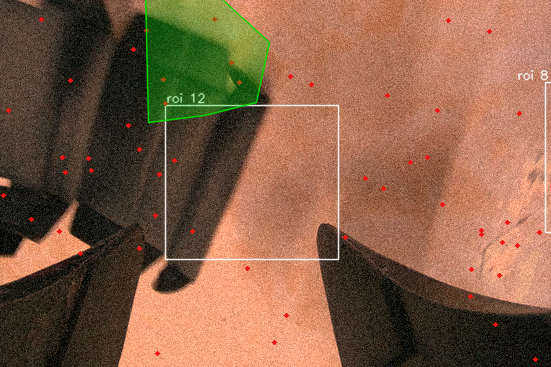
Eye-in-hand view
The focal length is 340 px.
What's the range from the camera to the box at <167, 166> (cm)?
Measured from the camera, the box at <167, 166> is 21.2 centimeters away.
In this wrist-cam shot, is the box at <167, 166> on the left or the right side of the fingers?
Relative to the gripper, the box at <167, 166> is on the left.
